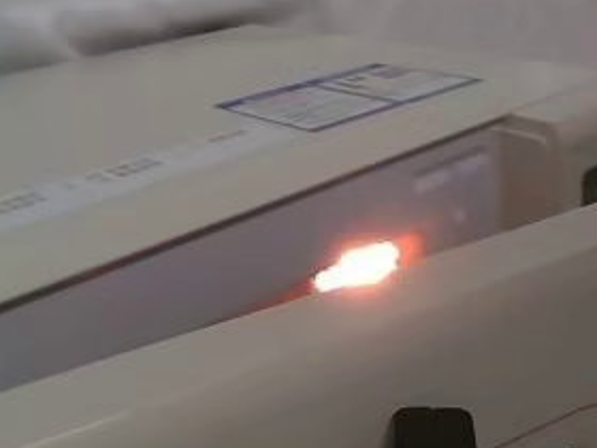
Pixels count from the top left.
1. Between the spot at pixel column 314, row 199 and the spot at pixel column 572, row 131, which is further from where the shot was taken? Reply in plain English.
Comparing how far the spot at pixel column 572, row 131 and the spot at pixel column 314, row 199 are from the camera, the farther is the spot at pixel column 572, row 131.
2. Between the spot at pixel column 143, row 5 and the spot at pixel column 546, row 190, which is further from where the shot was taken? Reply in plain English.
Comparing how far the spot at pixel column 546, row 190 and the spot at pixel column 143, row 5 are from the camera, the farther is the spot at pixel column 143, row 5.
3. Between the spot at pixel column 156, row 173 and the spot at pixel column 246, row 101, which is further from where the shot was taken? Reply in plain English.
Comparing how far the spot at pixel column 246, row 101 and the spot at pixel column 156, row 173 are from the camera, the farther is the spot at pixel column 246, row 101.
